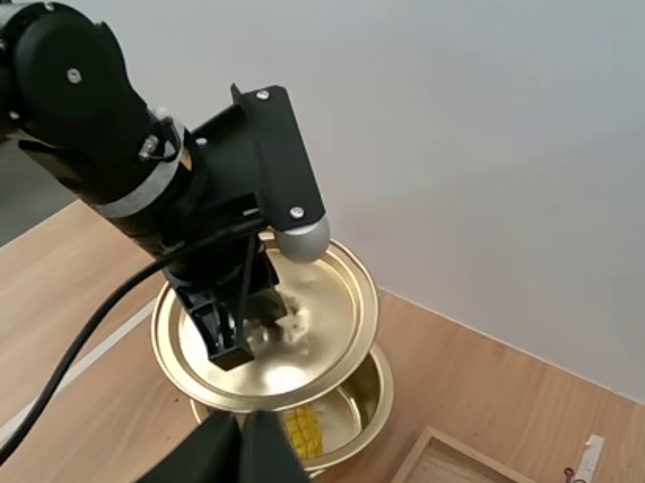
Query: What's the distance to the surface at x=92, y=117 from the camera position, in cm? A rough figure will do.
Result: The camera is 26 centimetres from the surface at x=92, y=117.
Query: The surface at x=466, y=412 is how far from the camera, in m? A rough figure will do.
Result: Looks like 0.56 metres.
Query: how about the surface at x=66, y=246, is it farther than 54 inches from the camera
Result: No
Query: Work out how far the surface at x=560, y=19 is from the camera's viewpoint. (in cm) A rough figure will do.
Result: It's about 42 centimetres away.
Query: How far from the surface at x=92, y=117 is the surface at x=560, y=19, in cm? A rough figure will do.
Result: The distance is about 32 centimetres.
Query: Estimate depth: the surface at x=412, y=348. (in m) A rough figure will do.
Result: It's roughly 0.62 metres from the lens.
